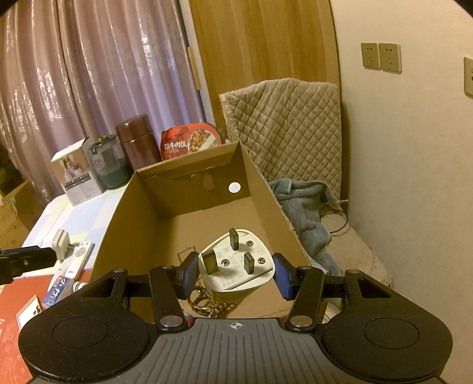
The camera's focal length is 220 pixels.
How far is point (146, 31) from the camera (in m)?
1.019
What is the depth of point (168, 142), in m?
0.639
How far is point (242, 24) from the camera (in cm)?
53.3
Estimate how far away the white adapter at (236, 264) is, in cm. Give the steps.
Real span: about 4.4 cm
Edge pixels: (206, 287), (264, 244)
Apparent span = sqrt((264 - 206)^2 + (287 - 244)^2) = 72 px
Depth = focal length * real span / apparent span = 220 * 4.4 / 72 = 13.4 cm
